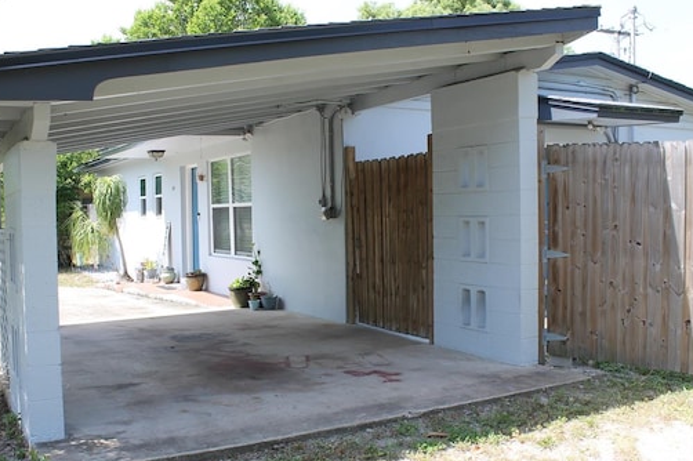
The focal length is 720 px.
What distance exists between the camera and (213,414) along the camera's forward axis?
196 inches

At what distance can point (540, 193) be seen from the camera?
21.1 ft

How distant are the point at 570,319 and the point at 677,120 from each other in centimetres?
347

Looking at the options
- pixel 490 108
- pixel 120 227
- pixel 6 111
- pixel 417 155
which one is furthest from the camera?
pixel 120 227

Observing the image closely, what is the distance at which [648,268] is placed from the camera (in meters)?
6.04

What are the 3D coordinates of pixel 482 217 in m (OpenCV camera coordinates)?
(1.24, -0.12, 6.64)

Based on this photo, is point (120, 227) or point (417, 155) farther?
point (120, 227)

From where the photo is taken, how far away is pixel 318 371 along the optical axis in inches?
248

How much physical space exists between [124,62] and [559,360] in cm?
449

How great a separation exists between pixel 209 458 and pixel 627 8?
30.8 meters

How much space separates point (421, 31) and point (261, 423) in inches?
118

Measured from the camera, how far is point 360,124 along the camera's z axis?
8.90 metres

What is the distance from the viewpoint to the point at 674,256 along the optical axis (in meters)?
5.89

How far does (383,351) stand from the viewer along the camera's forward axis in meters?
7.15

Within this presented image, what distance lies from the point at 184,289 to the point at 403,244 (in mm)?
7058

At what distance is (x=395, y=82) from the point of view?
7.46m

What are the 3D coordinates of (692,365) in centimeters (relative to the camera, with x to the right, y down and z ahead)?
(273, 107, 582)

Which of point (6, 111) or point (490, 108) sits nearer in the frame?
point (6, 111)

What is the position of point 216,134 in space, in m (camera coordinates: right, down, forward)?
(-1.99, -1.46, 10.88)

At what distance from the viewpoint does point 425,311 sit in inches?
303

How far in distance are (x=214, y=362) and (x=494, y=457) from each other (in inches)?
132

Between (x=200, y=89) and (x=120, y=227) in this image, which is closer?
(x=200, y=89)

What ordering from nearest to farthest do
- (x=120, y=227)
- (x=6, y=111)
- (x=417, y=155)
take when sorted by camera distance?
(x=6, y=111)
(x=417, y=155)
(x=120, y=227)
